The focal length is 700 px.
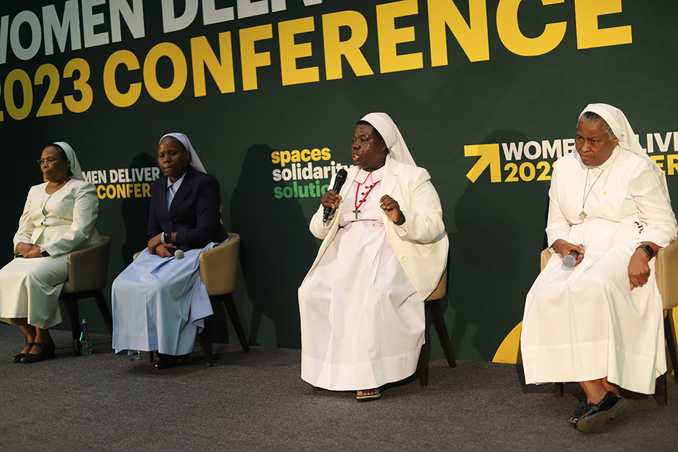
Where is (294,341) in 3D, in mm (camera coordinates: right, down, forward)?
(-326, 847, 5141)

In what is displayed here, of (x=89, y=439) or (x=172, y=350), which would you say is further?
(x=172, y=350)

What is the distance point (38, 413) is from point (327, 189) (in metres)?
2.30

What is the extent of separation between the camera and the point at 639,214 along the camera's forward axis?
3.46 meters

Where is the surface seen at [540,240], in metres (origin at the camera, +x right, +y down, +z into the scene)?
(1.22, 0.09, 4.24)

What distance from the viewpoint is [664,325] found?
355 cm

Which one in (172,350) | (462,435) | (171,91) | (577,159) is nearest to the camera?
(462,435)

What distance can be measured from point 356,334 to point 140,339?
5.12ft

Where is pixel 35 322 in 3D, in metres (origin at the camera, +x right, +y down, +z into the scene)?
(-2.12, 0.68, 4.88)

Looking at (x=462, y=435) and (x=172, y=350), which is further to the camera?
(x=172, y=350)

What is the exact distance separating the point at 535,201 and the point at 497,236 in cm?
32

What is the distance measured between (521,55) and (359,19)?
3.70 ft

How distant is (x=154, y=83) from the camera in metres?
5.60

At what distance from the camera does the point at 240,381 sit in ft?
13.9

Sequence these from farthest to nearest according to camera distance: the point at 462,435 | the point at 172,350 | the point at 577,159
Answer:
1. the point at 172,350
2. the point at 577,159
3. the point at 462,435

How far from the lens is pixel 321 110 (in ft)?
16.1

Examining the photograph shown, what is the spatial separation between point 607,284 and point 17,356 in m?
4.01

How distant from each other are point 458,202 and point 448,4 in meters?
1.24

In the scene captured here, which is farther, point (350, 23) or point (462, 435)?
point (350, 23)

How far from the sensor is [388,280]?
150 inches

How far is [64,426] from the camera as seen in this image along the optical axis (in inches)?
139

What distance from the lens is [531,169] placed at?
13.8 ft

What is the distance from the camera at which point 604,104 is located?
3459 millimetres
